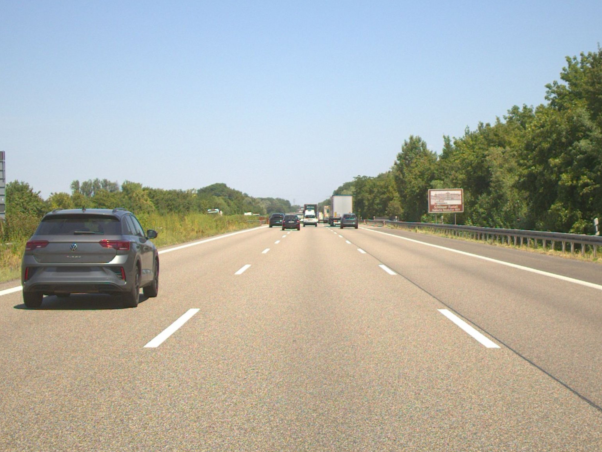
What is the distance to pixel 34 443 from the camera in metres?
8.77

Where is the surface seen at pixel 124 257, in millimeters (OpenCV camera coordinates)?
(-2484, 444, 18912)

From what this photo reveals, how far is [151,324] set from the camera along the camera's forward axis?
17905 mm

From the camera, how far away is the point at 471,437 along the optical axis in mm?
9182

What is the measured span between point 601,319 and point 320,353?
608cm

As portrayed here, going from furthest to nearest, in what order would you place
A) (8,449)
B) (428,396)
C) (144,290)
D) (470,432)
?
(144,290), (428,396), (470,432), (8,449)

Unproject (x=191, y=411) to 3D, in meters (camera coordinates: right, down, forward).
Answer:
(-0.83, 1.39, 10.18)

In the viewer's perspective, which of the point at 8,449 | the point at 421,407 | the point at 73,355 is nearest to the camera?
the point at 8,449

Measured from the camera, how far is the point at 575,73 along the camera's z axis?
72637 millimetres

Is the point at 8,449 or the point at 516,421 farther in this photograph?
the point at 516,421

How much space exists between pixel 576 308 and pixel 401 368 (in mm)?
8490

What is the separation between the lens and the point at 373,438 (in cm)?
901

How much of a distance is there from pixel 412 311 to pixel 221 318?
3120mm

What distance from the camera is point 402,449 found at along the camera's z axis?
8.63 m

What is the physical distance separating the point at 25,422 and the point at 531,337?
8.04 m

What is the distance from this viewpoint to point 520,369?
12.9m

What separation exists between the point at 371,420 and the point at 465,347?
5.35m

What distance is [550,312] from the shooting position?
783 inches

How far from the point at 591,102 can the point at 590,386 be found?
5528 cm

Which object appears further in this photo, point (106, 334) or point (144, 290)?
point (144, 290)

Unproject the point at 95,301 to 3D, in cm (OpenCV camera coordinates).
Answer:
(-291, 105, 1912)

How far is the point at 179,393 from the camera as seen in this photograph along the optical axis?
11245 mm

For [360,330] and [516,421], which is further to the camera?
[360,330]
